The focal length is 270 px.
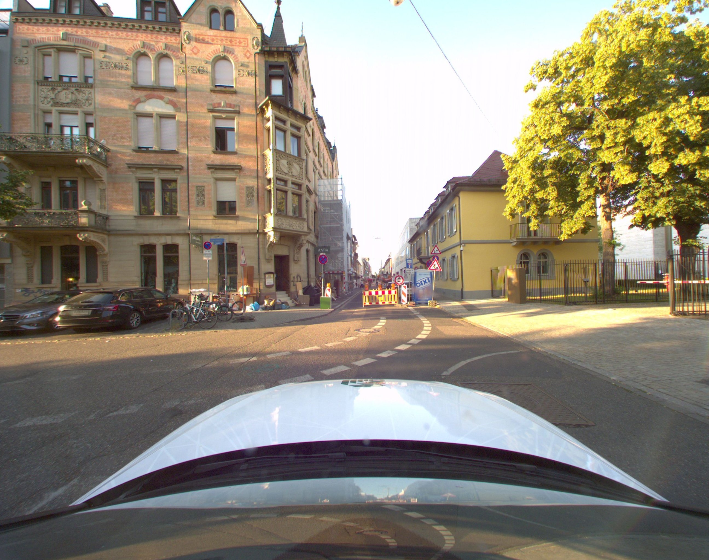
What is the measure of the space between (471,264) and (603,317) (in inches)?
391

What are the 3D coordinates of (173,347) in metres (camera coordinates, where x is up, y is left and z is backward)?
(-1.69, 4.62, -6.60)

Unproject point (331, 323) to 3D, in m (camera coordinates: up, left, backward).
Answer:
(-1.66, 1.06, -9.89)

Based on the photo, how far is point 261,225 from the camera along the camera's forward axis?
1577 centimetres

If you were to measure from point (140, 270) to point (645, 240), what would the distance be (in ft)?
221

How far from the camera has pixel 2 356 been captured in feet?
20.3

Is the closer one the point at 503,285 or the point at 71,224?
the point at 71,224

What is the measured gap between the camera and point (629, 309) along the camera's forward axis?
1045cm

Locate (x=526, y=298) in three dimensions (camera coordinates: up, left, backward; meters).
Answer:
(-1.26, -10.75, -17.04)

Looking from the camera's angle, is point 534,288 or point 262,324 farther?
point 534,288

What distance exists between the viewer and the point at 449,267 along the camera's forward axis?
72.6 ft

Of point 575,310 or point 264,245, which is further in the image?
point 264,245

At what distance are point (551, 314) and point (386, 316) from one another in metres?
6.40

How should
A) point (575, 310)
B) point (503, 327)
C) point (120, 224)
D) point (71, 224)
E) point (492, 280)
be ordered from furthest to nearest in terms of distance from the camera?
point (492, 280) → point (120, 224) → point (71, 224) → point (575, 310) → point (503, 327)

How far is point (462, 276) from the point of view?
18866mm

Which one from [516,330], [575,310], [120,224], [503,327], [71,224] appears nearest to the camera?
[516,330]

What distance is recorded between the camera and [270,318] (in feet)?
37.1

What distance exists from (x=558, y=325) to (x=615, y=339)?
193 cm

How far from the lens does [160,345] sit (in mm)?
6906

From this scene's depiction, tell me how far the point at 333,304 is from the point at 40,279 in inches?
636

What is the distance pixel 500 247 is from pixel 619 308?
8.96 m

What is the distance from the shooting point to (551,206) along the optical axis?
14.3m

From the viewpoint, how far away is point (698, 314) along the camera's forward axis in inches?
335
